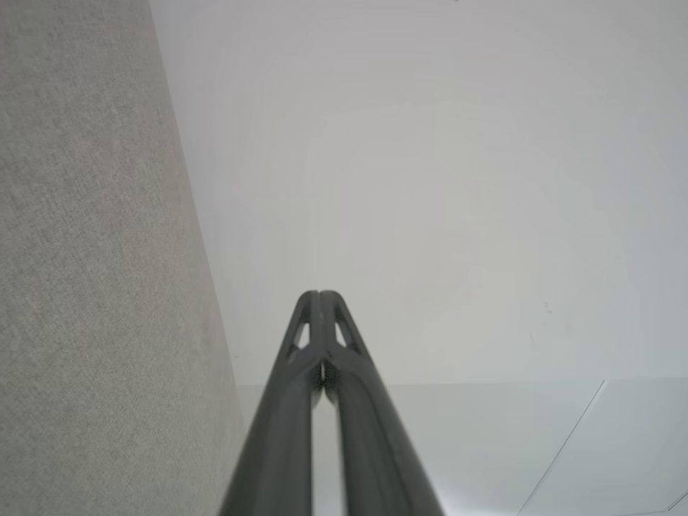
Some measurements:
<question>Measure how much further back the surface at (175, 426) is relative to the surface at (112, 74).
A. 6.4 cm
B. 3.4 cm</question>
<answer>A. 6.4 cm</answer>
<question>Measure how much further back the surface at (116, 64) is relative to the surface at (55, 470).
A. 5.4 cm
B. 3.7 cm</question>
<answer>A. 5.4 cm</answer>
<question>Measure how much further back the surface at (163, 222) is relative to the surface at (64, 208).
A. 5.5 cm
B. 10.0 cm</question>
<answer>B. 10.0 cm</answer>
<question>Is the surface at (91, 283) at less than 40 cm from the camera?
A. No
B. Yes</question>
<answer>B. Yes</answer>
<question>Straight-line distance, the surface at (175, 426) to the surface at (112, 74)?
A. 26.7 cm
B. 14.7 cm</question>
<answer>A. 26.7 cm</answer>
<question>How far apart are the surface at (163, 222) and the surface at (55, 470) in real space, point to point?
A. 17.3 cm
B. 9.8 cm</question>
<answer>A. 17.3 cm</answer>
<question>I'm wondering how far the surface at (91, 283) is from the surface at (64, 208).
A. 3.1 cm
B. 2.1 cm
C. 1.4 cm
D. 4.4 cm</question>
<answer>D. 4.4 cm</answer>
